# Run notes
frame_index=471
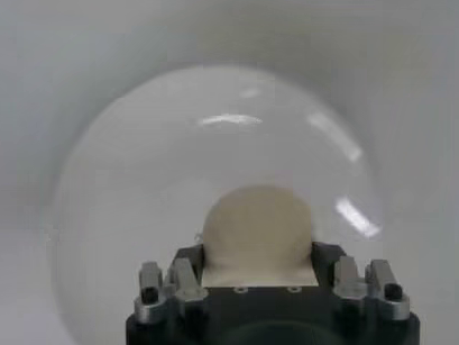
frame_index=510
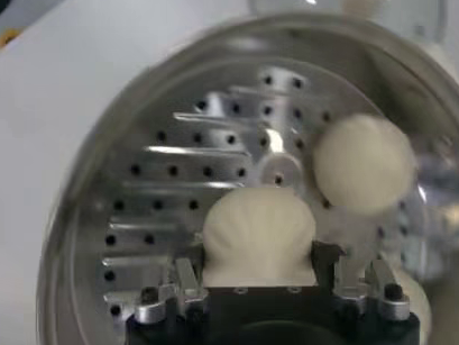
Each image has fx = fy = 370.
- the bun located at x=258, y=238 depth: 218 millimeters
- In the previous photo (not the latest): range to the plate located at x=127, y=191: 338 millimeters
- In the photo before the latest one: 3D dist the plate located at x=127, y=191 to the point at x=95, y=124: 66 millimeters
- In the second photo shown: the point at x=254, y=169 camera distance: 275 millimeters
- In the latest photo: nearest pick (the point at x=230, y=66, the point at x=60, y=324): The point at x=60, y=324
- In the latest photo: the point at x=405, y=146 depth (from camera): 264 millimeters
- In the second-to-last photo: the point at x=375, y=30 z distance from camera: 388 millimeters
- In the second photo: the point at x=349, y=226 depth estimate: 298 millimeters
